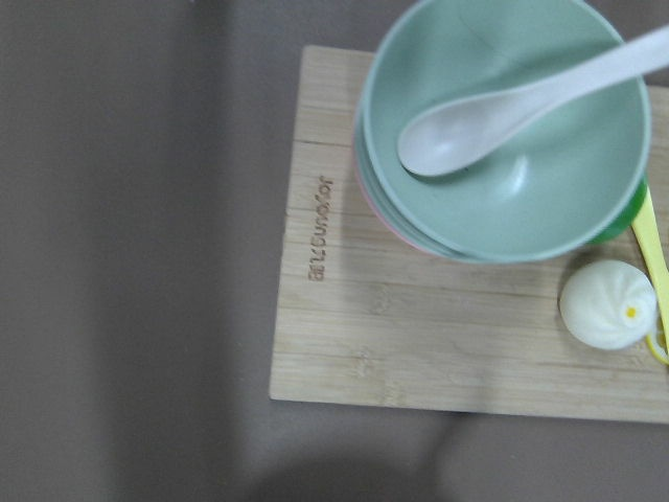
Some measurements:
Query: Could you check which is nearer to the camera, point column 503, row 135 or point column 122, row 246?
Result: point column 503, row 135
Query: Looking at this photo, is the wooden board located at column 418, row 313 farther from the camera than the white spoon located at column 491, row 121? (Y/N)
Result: Y
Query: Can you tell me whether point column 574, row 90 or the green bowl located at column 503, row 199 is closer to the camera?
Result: point column 574, row 90
